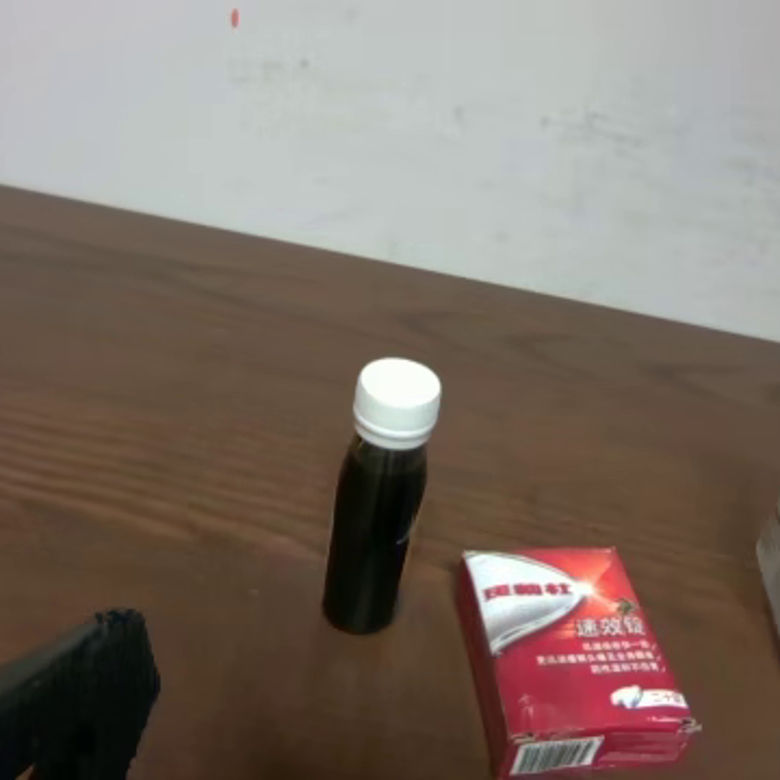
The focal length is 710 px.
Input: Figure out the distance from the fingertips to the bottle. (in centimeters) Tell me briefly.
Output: Distance from the fingertips to the bottle: 15.8 cm.
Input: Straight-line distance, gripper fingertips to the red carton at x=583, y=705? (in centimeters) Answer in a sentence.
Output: The distance separating the red carton from the fingertips is 17.1 cm.
